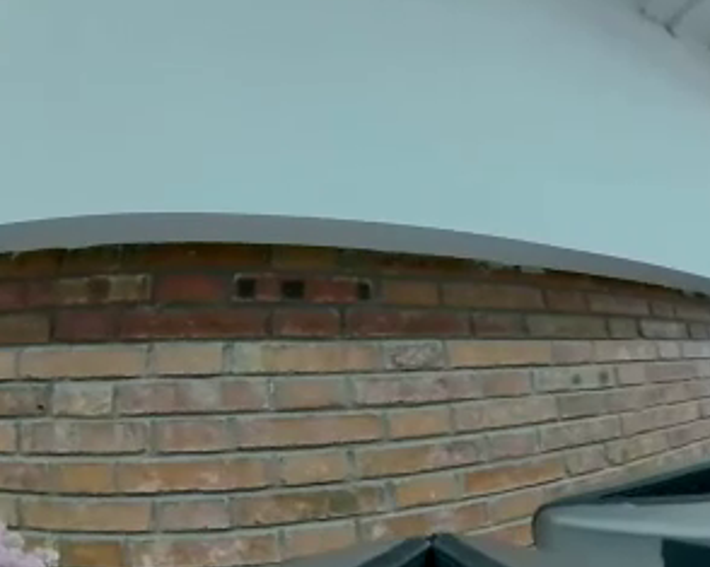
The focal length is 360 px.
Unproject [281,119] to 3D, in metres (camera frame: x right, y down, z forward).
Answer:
(-0.113, -0.247, 0.552)

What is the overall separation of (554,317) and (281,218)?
0.56 meters

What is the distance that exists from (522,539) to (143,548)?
639 millimetres

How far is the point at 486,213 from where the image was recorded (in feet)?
1.84

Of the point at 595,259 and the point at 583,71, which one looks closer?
the point at 595,259

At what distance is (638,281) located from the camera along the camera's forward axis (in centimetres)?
70.6

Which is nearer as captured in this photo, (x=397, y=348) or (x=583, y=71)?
(x=397, y=348)

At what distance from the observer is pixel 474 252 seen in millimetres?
610

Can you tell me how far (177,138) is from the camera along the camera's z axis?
1.685 ft

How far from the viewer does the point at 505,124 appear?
2.126 ft

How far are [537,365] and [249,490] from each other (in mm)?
563

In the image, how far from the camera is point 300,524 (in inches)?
18.69

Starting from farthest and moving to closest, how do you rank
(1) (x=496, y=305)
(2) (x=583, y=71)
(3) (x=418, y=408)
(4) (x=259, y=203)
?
(2) (x=583, y=71) → (1) (x=496, y=305) → (3) (x=418, y=408) → (4) (x=259, y=203)

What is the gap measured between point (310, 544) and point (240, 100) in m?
0.68

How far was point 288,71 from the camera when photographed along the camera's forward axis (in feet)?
1.94

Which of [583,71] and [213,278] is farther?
[583,71]

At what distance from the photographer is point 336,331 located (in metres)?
0.59

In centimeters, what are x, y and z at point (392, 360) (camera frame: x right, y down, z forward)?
(6.0, 12.7, 59.3)

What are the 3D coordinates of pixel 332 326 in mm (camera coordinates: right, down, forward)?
(-38, 70, 597)

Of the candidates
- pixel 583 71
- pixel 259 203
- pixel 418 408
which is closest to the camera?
pixel 259 203

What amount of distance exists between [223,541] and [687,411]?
110.3 cm

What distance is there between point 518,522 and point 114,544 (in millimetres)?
675

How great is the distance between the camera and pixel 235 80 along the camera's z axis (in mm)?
565
